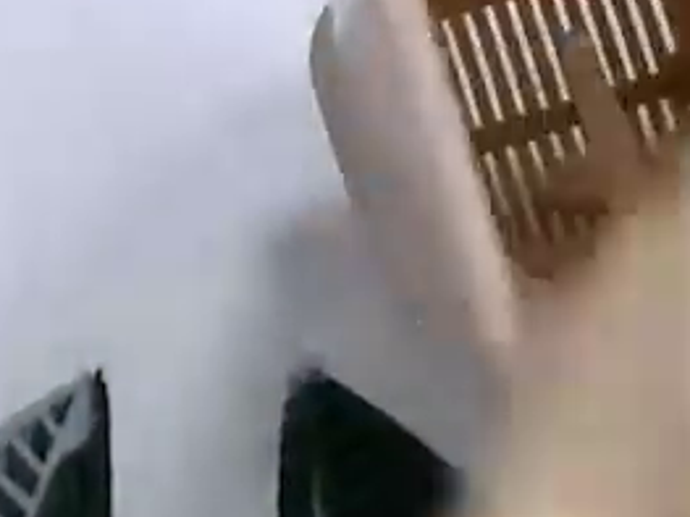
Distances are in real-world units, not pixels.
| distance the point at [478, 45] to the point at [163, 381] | 9 cm |
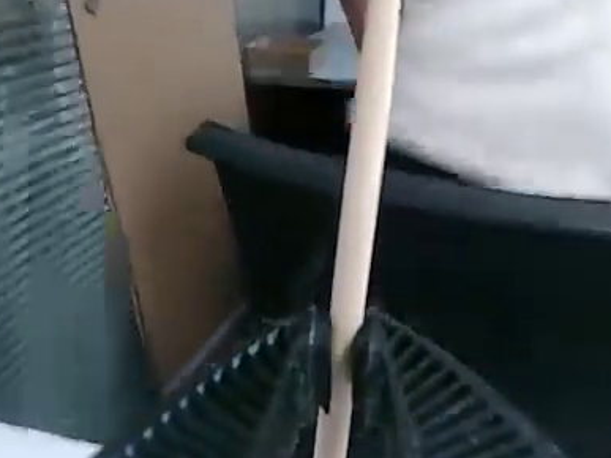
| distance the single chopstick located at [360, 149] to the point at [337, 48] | 187 cm |
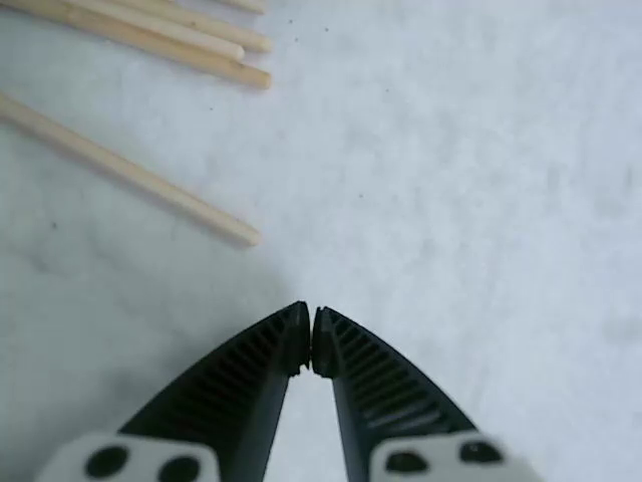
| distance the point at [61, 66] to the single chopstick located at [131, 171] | 4 cm |
